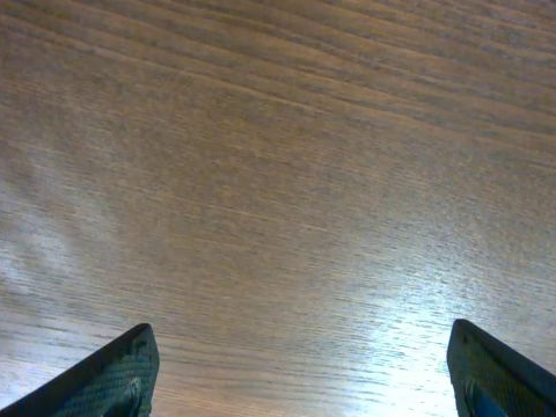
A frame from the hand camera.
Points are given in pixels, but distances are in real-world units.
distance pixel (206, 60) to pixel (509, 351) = 0.14 meters
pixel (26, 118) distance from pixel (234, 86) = 0.09 meters
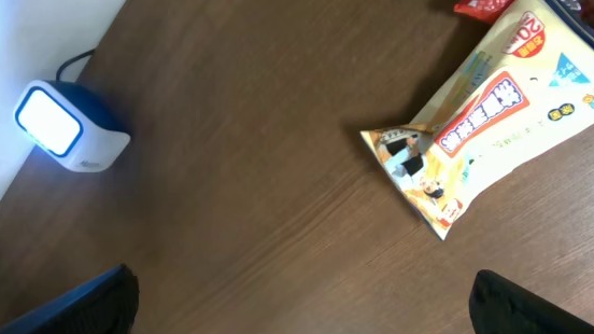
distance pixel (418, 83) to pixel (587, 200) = 0.20 meters
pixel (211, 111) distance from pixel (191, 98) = 0.04 meters
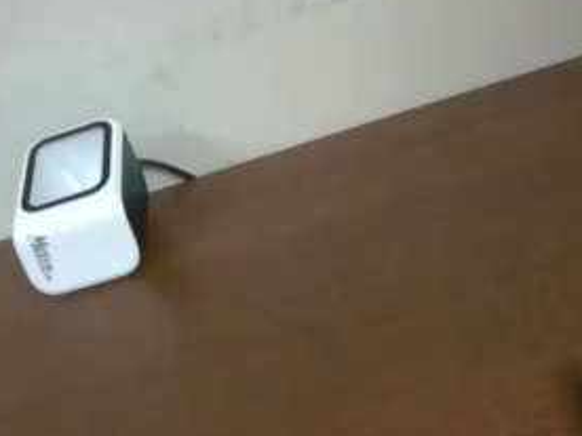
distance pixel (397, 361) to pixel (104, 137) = 0.31 meters
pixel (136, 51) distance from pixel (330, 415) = 0.38 meters
